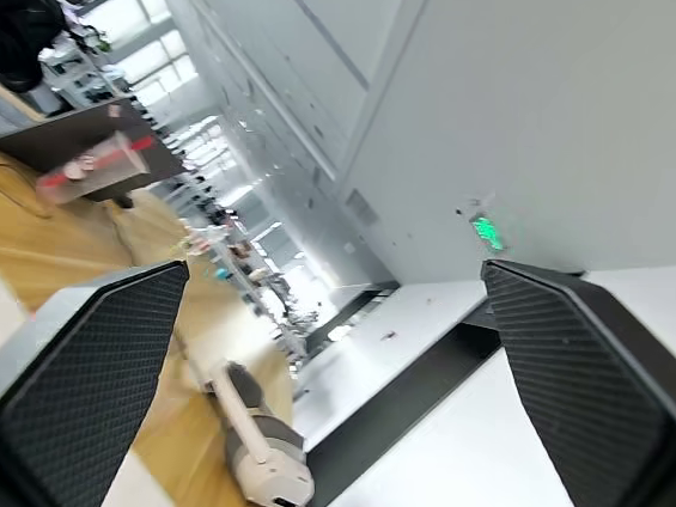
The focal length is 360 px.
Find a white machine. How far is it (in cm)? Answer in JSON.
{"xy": [263, 447], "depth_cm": 56.0}
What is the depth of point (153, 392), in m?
0.08
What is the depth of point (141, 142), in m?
0.70
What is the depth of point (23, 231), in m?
0.51
